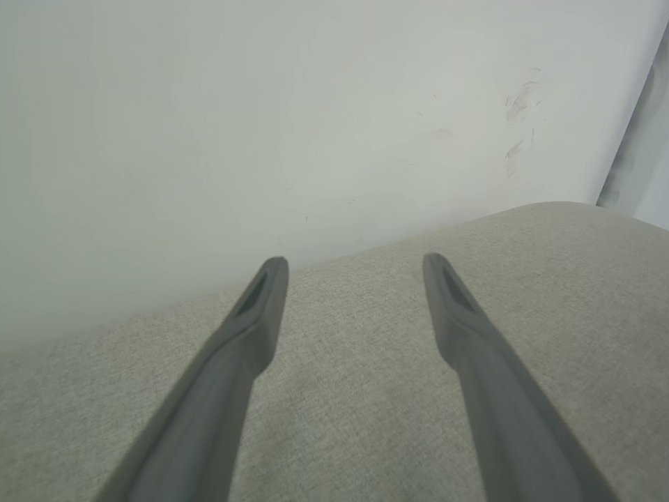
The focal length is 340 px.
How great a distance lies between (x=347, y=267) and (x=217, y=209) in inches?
7.40

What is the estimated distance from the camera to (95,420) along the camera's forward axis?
0.180 m

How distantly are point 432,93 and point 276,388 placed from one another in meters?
0.457

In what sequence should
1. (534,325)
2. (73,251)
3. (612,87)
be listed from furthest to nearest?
(612,87), (73,251), (534,325)

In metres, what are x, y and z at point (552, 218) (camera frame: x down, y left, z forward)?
(-0.042, -0.279, 0.408)

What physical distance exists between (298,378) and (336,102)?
1.116ft

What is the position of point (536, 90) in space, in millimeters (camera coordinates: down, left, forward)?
(-300, -375, 581)

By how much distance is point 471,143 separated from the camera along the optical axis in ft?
1.854

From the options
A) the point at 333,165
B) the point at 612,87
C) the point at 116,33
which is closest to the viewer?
the point at 116,33

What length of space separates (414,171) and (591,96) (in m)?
0.512

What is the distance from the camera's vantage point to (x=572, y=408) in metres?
0.168

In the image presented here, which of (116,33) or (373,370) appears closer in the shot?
(373,370)

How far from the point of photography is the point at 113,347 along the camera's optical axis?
0.234 m

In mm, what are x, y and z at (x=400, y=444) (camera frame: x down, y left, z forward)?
(90, -31, 158)

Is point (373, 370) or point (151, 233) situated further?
point (151, 233)

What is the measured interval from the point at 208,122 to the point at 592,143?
867 millimetres

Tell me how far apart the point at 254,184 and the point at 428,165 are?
283 millimetres

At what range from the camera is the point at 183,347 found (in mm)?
226

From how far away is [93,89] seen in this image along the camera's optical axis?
309 millimetres

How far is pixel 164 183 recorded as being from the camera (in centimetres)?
37.2

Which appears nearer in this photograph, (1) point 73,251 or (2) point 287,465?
(2) point 287,465

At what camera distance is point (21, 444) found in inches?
6.72

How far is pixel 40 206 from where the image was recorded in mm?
331
